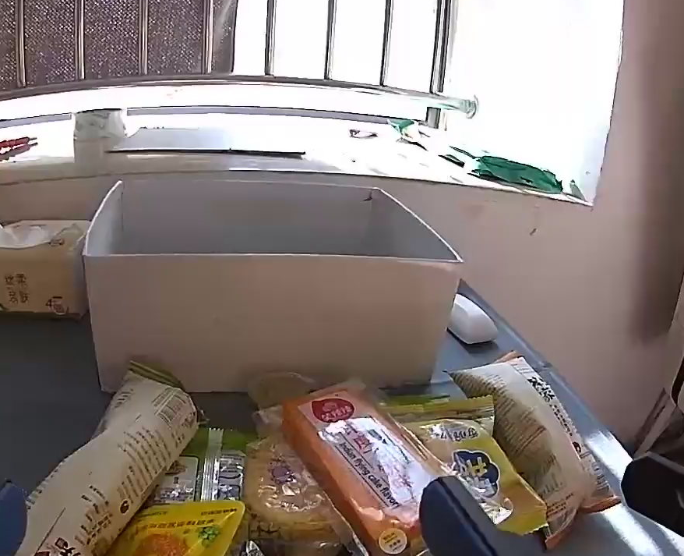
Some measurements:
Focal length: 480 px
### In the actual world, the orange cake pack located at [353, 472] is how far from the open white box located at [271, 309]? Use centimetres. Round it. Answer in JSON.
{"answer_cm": 14}

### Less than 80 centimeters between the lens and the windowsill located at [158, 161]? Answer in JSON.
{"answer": true}

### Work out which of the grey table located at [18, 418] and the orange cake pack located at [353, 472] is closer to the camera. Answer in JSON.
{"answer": "orange cake pack"}

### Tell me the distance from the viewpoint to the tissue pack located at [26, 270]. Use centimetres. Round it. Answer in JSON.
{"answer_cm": 38}

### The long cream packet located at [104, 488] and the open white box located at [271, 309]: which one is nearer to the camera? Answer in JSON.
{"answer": "long cream packet"}

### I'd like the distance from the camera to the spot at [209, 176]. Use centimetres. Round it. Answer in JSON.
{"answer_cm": 54}

